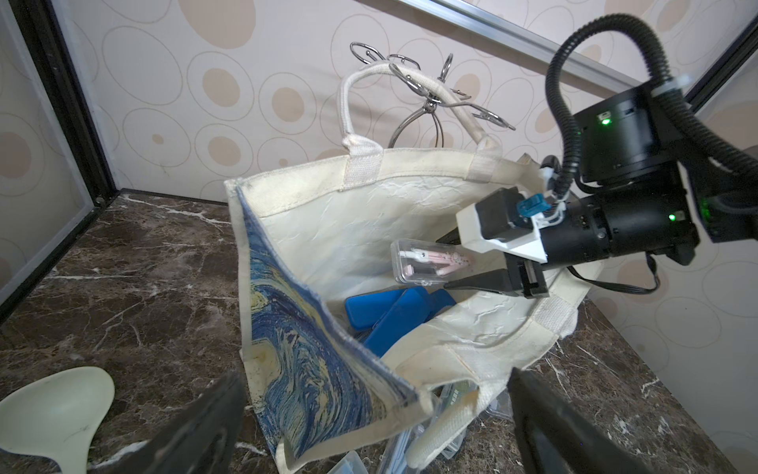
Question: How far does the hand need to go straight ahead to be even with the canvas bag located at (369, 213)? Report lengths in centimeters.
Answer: 20.0cm along the approach axis.

